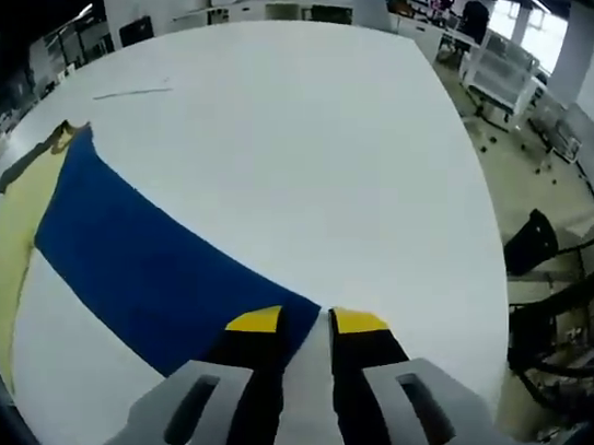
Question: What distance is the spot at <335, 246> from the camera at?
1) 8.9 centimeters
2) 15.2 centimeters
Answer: 2)

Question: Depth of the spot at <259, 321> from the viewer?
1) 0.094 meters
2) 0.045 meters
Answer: 1)

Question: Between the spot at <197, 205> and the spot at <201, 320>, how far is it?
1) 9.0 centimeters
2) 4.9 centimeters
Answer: 1)

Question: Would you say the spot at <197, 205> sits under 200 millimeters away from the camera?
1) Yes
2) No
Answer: 1)

